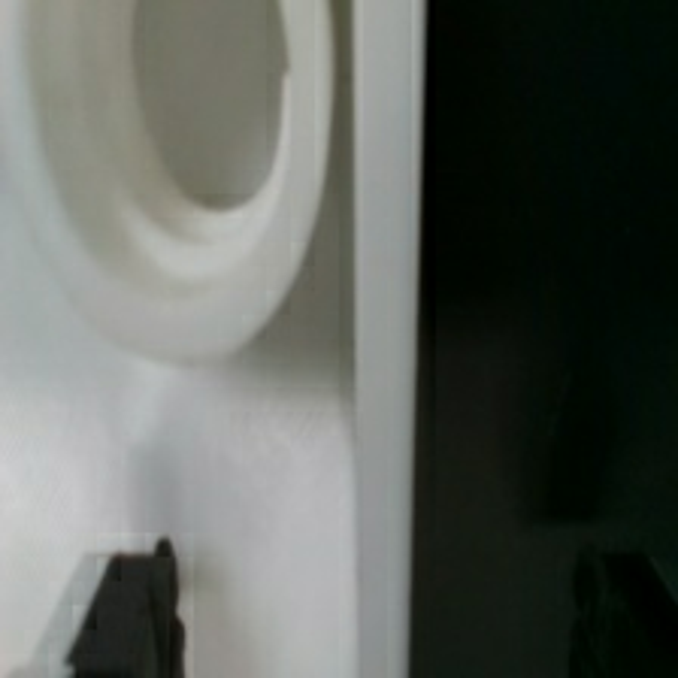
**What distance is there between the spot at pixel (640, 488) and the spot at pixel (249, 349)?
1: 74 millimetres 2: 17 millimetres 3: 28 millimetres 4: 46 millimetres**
1

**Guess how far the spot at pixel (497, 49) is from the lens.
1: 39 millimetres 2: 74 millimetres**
2

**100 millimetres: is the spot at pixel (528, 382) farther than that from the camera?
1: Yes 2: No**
2

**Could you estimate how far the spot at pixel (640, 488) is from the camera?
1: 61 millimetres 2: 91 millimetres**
2

